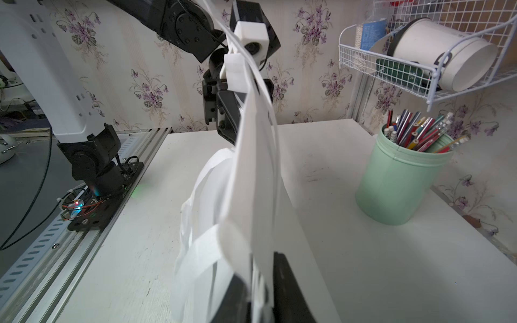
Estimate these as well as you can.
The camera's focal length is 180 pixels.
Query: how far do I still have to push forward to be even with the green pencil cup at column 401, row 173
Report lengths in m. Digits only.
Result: 0.191
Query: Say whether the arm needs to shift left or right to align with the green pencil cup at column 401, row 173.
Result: right
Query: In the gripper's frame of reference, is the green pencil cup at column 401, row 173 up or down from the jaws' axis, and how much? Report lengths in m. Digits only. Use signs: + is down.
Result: 0.059
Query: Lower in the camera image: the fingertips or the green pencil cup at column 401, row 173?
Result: the fingertips
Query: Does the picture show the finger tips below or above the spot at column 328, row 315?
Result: above
